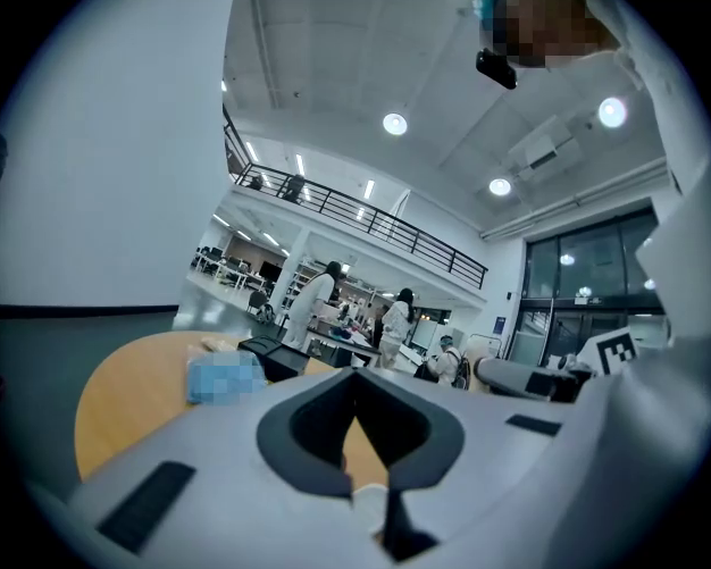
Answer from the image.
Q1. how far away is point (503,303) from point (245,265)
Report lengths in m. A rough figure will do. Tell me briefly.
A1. Estimated: 7.8 m.

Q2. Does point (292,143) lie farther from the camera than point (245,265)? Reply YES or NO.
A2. NO

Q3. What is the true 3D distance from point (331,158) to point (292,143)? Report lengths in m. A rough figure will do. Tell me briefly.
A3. roughly 1.2 m

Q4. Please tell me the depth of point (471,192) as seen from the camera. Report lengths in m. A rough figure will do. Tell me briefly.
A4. 4.2 m from the camera.

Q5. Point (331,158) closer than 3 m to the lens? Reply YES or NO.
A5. NO

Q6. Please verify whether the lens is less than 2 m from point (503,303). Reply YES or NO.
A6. NO

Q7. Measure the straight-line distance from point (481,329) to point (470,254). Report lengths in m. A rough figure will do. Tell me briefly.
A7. Looks like 2.2 m.

